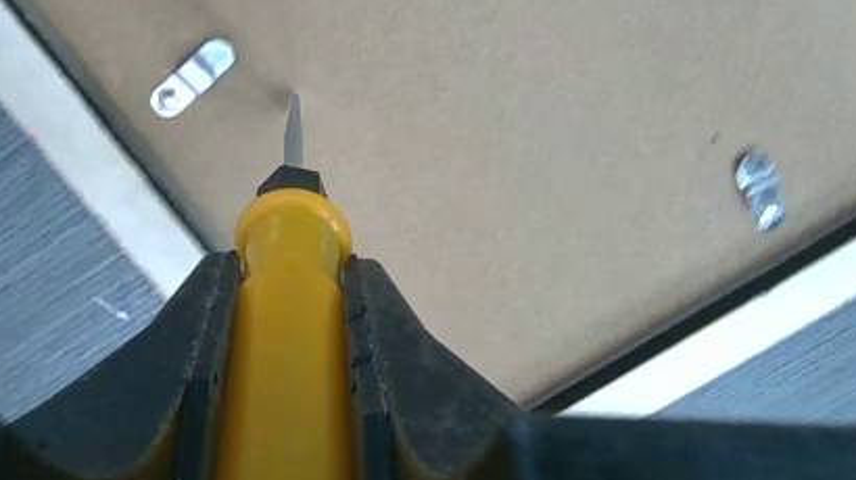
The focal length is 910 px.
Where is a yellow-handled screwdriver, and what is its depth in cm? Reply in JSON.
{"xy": [284, 458], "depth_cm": 9.6}
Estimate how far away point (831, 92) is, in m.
0.217
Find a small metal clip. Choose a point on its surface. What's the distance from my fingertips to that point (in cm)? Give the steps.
Where the fingertips would meet: at (285, 275), depth: about 14.9 cm
Small metal clip: at (199, 72), depth: about 21.1 cm
Ahead = object depth - fingertip depth = 21.1 - 14.9 = 6.2 cm
Right of the fingertips: about -2.1 cm
Down from the fingertips: about -4.0 cm
Straight-line distance = sqrt(ahead^2 + right^2 + down^2) = sqrt(6.2^2 + (-2.1)^2 + (-4.0)^2) = 7.7 cm
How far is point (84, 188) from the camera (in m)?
0.221
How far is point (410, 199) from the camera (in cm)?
22.3
